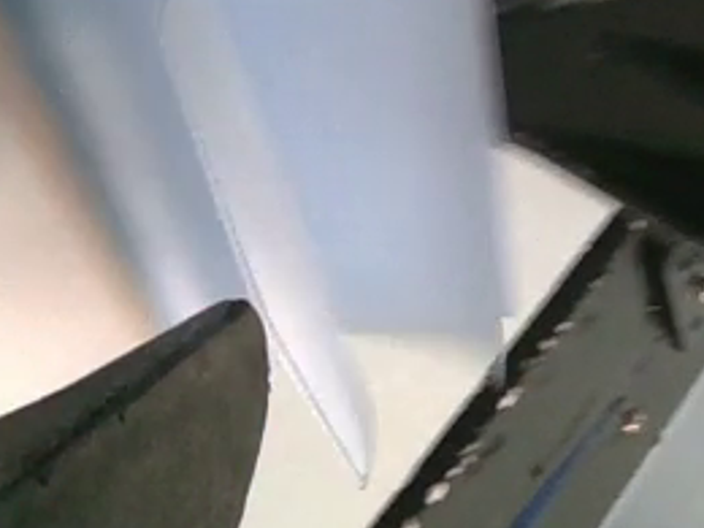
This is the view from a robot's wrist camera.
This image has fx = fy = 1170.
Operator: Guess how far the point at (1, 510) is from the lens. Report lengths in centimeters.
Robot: Somewhere near 9.3 cm.
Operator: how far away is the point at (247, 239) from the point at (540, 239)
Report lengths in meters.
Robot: Just about 0.133 m.
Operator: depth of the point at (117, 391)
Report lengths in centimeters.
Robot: About 11.7 cm.
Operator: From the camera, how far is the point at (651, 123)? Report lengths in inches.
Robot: Roughly 6.7 in.
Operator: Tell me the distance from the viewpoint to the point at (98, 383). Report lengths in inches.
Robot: 4.7 in or so.
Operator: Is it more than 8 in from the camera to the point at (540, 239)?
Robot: yes
